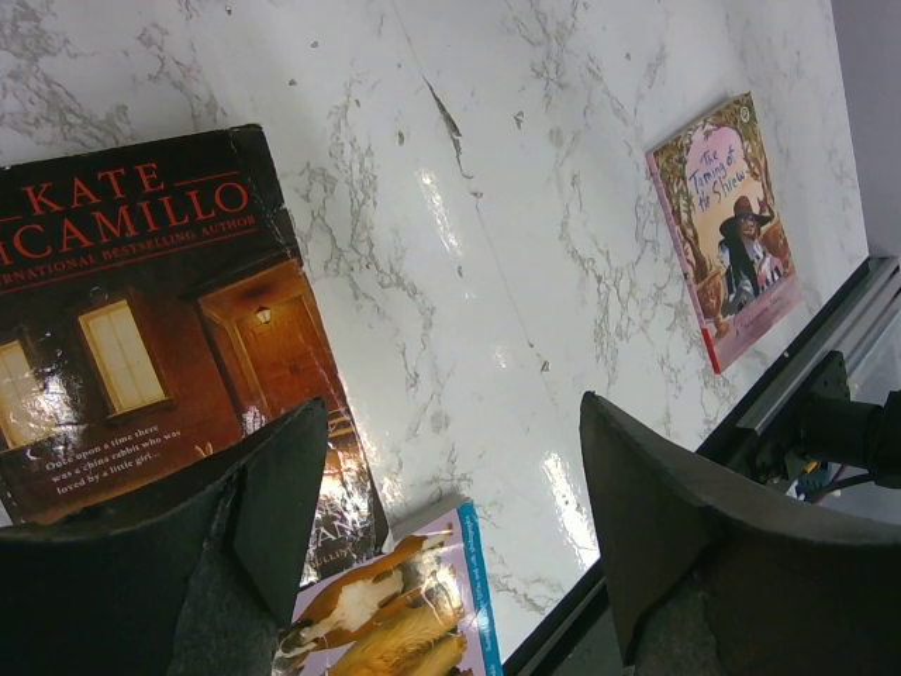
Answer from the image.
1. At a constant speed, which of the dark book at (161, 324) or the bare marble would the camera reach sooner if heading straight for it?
the dark book
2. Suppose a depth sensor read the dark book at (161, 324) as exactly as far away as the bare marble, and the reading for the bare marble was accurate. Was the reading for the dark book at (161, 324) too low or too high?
too high
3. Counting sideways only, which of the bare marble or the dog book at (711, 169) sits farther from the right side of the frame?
the bare marble
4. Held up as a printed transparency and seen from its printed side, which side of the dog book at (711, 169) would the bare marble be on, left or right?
left
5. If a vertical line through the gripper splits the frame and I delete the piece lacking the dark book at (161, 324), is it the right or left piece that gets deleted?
right
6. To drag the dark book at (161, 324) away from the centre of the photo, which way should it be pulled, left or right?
left
